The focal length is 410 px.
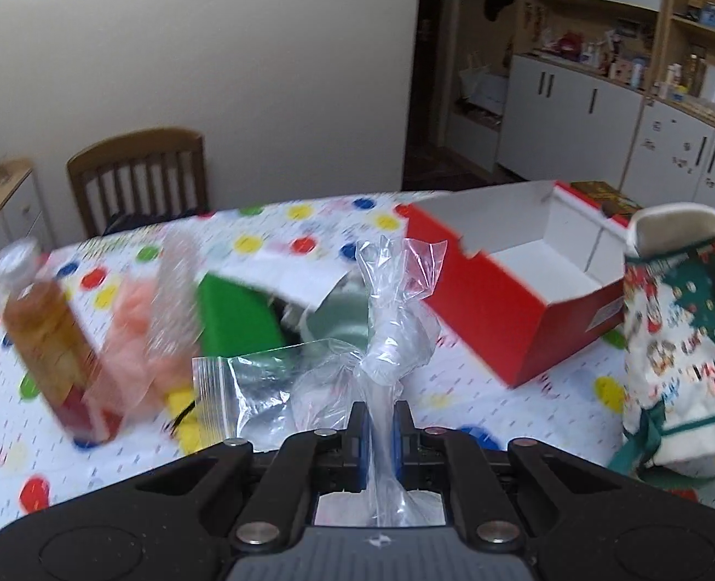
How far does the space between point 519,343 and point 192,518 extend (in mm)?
344

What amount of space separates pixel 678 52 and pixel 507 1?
1.49 metres

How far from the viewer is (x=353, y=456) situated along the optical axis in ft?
0.32

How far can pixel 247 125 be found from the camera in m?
1.18

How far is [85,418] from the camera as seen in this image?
0.917 ft

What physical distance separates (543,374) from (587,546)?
385mm

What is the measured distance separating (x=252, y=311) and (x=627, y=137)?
2.06m

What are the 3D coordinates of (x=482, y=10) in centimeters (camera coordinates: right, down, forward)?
(90.7, -214.5, 248.1)

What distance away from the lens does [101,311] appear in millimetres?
443

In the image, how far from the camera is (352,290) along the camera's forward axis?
372 millimetres

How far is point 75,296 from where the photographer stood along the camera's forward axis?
0.47 m

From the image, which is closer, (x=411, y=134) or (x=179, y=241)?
(x=179, y=241)

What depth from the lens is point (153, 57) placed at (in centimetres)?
93.0

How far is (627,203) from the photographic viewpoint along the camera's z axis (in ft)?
5.35

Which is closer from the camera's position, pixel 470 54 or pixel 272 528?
pixel 272 528

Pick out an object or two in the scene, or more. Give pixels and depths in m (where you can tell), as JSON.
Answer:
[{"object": "desk", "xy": [0, 442]}, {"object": "clear plastic bag", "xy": [382, 332]}, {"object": "bottle", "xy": [48, 338], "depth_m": 0.236}]

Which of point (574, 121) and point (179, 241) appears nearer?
point (179, 241)

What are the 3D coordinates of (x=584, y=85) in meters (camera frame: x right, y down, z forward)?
(1.199, -1.134, 1.767)
